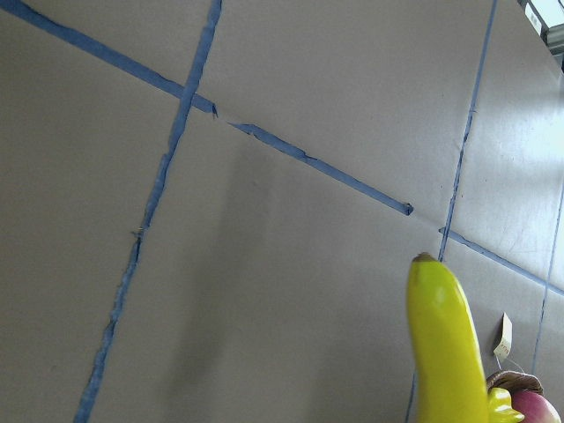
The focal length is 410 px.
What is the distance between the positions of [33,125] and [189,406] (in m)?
0.232

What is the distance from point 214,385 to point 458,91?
47.2 cm

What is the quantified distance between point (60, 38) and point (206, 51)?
10.2 centimetres

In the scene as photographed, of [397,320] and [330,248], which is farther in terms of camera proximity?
[397,320]

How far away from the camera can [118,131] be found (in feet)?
0.912

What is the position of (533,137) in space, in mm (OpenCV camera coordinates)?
(438, -134, 712)

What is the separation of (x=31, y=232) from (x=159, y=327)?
0.110 meters

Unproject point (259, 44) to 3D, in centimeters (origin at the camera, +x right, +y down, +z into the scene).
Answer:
(-1.9, -14.3, 34.6)

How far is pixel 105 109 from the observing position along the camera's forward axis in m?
0.272

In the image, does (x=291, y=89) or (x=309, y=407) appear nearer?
(x=291, y=89)

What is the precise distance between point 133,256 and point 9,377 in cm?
10.1

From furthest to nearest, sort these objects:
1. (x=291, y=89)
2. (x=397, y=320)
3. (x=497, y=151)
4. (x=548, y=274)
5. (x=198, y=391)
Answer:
(x=548, y=274), (x=497, y=151), (x=397, y=320), (x=291, y=89), (x=198, y=391)

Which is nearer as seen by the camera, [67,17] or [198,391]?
[67,17]

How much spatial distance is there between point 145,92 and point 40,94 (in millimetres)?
66

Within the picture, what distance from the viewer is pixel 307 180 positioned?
0.388m

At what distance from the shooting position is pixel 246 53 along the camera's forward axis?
338mm

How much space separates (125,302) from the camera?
28.7 cm

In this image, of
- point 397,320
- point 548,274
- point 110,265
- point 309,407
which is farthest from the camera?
point 548,274

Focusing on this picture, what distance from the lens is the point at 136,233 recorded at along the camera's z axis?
289 mm

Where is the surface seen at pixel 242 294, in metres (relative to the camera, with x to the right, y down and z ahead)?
(-0.034, 0.069, 0.349)

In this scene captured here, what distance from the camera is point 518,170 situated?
2.233ft

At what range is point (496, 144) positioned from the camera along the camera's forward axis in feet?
2.052

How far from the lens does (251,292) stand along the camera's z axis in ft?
1.162
